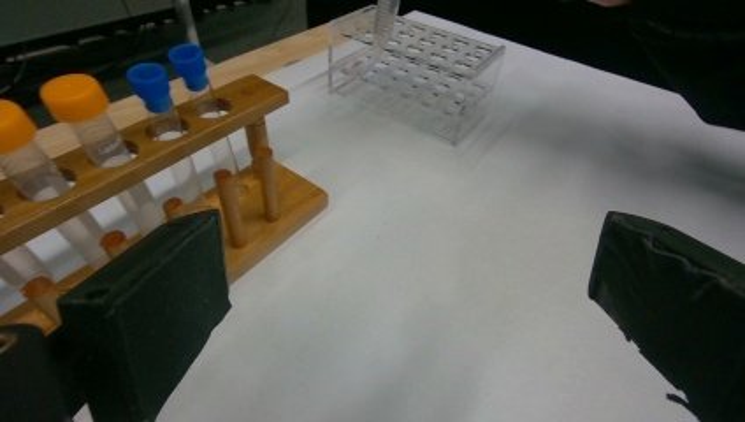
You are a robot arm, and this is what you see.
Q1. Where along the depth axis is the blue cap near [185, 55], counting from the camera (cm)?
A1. Maybe 20.0 cm.

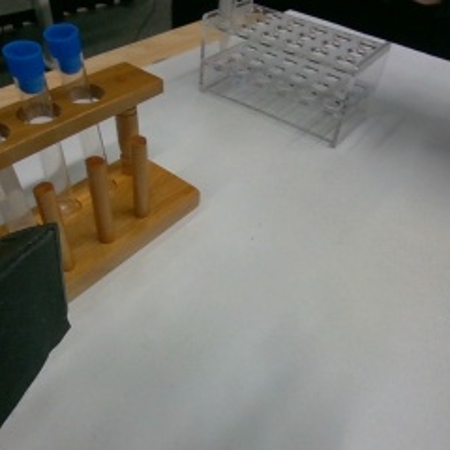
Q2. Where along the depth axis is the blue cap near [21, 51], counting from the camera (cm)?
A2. Maybe 18.6 cm.

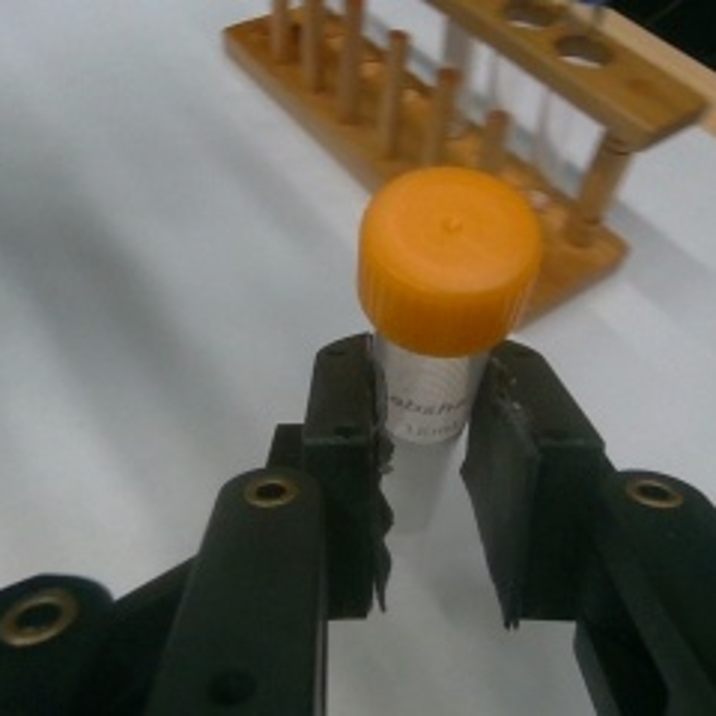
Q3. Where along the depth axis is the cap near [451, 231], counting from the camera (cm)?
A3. Maybe 5.9 cm.

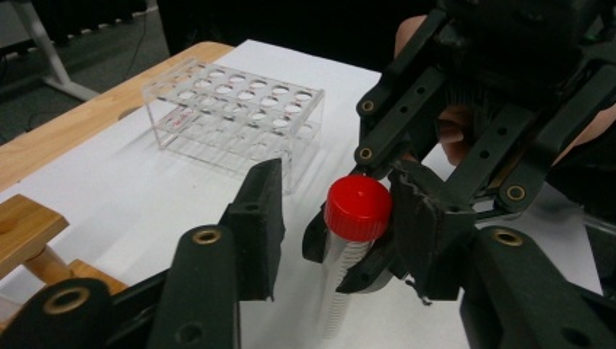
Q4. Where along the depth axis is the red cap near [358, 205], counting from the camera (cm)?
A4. Maybe 10.0 cm.

